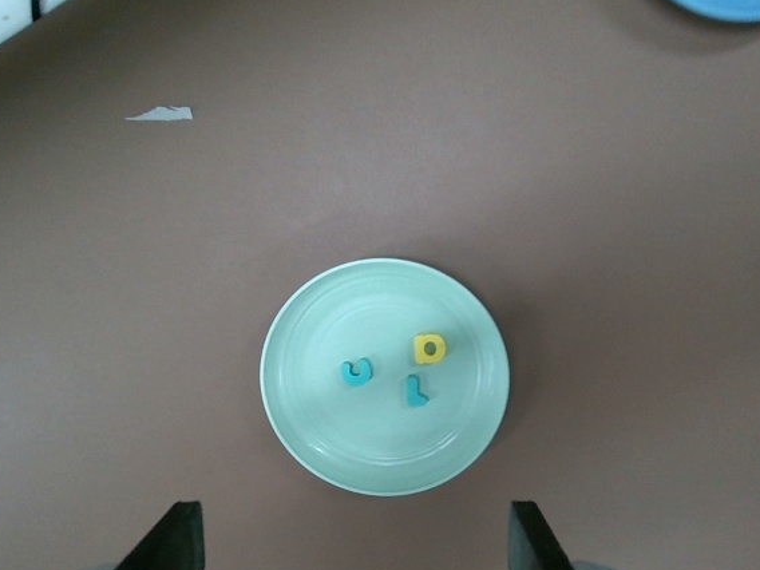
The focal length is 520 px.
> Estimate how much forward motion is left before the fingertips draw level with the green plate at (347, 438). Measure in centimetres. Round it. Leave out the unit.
27
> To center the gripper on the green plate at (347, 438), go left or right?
left
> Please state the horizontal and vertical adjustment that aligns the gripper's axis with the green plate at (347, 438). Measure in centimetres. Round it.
3 to the left, 7 down
